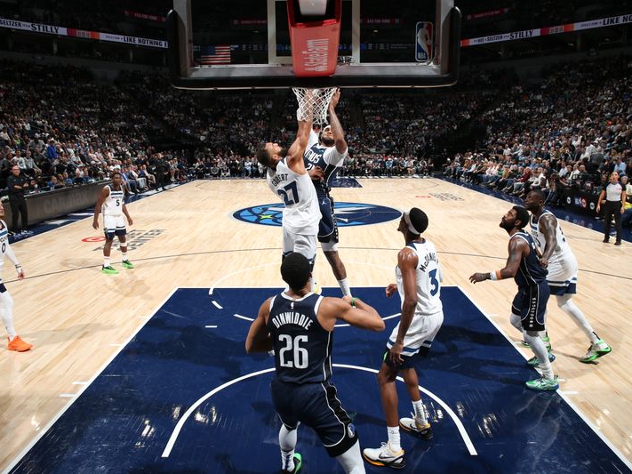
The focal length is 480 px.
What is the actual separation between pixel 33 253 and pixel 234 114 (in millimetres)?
27698

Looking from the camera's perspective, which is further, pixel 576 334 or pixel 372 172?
pixel 372 172

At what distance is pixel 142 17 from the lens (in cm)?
3699

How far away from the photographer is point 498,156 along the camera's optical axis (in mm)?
23964

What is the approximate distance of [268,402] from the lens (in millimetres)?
4596

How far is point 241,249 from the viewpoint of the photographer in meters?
10.8

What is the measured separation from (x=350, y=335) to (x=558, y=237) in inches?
105

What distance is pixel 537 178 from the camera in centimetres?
1762

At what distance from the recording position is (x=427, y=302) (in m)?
3.92

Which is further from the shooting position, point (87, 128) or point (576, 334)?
point (87, 128)

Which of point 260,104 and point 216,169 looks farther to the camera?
point 260,104

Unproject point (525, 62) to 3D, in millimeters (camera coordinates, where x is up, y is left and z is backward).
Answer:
(12781, -15388, -35357)

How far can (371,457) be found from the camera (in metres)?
3.73

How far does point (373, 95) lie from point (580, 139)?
20.3m

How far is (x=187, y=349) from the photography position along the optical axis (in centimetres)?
575

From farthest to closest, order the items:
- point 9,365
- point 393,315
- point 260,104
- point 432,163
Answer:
1. point 260,104
2. point 432,163
3. point 393,315
4. point 9,365

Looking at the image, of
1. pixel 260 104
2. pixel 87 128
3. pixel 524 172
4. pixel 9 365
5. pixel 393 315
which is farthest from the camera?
pixel 260 104

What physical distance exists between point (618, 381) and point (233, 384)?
3.97m

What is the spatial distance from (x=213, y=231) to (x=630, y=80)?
936 inches

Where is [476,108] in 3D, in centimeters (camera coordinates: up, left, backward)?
(926, -1158, -3488)

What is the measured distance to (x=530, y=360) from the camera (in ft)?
17.5

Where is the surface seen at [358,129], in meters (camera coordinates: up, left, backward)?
(7.75, -3.07, -34.70)

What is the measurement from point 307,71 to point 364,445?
12.9ft
